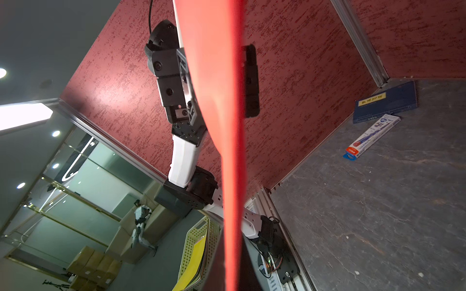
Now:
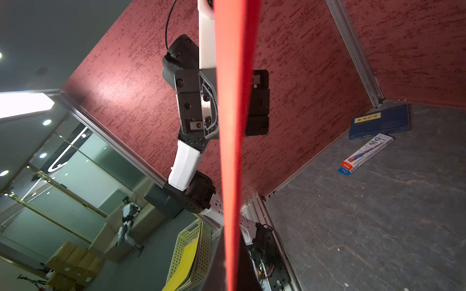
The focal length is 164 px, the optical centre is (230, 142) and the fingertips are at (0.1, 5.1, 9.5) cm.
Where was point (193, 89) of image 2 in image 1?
[173, 71]
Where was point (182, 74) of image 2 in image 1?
[159, 56]
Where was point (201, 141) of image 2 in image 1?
[196, 133]
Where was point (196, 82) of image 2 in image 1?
[176, 63]
